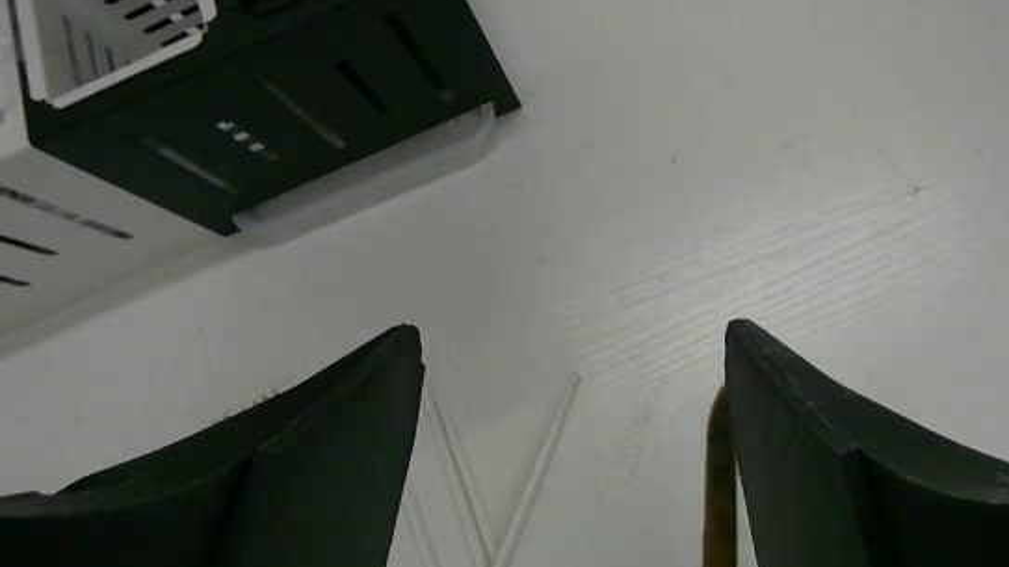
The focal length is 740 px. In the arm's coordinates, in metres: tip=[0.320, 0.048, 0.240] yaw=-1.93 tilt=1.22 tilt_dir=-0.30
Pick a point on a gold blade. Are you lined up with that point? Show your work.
Gold blade: pixel (720, 447)
Going straight down, the gripper lands at: (670, 433)
Error right in the picture: about 0.024 m
Error up in the picture: about -0.007 m
Picture right, in the arm's axes = (cos(yaw), sin(yaw)) = (cos(-1.93), sin(-1.93)) = (-0.352, -0.936)
Picture up, in the arm's axes = (-sin(yaw), cos(yaw)) = (0.936, -0.352)
Move = error right * picture right + error up * picture up = 0.024 * (-0.352, -0.936) + (-0.007) * (0.936, -0.352) = (-0.015, -0.020) m
Target = tip + move = (0.320, 0.048) + (-0.015, -0.020) = (0.305, 0.028) m
Distance to move = sqrt((-0.015)^2 + (-0.020)^2) = 0.025 m
Lined up (within 0.02 m)? 0.025 >= 0.02, so no
